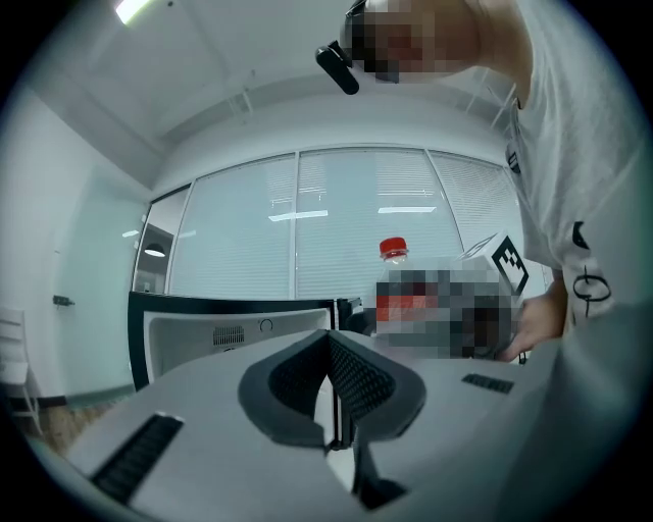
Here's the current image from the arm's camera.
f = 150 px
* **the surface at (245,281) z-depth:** 88 cm
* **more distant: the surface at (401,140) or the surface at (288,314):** the surface at (401,140)
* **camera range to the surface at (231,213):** 104 cm
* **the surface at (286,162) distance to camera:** 111 cm
